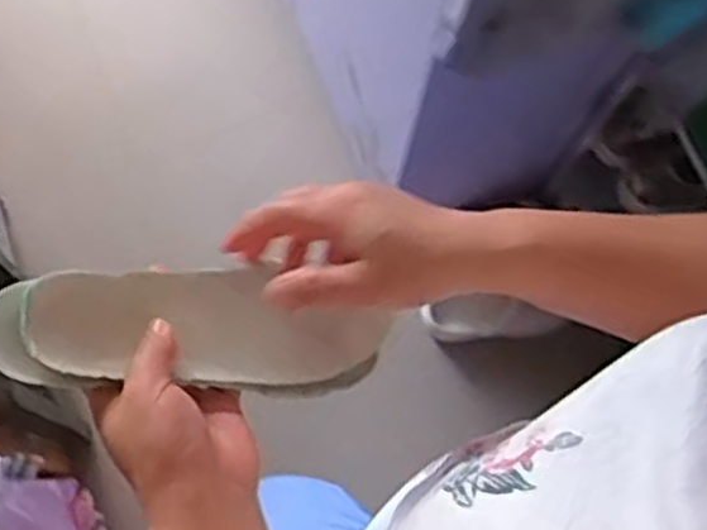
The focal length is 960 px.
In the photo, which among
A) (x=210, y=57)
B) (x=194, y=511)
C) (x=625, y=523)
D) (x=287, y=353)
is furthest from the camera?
(x=210, y=57)

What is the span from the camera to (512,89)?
120.7cm

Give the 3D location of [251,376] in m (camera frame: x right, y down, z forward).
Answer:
(-0.056, 0.061, 0.524)

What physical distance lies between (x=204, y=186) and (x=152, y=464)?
4.436 ft

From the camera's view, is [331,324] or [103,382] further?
[331,324]

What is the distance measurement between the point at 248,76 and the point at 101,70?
25.8cm

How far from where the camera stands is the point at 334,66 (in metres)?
1.479

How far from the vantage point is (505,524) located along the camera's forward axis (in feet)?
1.042

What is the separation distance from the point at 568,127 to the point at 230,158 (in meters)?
0.713

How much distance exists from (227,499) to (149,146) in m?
1.364

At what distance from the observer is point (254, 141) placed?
174.3 centimetres

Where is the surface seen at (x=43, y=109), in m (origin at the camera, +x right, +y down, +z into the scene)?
(-0.548, -0.275, 1.684)

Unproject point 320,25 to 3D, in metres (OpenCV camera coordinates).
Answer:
(-0.050, -0.365, 1.468)

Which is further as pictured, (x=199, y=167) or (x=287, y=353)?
(x=199, y=167)

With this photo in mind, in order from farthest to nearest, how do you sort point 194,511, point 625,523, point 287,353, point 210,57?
point 210,57
point 287,353
point 194,511
point 625,523

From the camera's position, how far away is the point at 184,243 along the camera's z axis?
178.1cm

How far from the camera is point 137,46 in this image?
166.8 cm

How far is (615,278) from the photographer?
0.479 m

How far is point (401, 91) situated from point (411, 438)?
0.525 metres

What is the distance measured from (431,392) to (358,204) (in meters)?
1.024

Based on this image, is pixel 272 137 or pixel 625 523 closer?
pixel 625 523

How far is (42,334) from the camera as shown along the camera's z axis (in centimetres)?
46.3

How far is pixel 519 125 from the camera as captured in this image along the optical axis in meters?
1.283
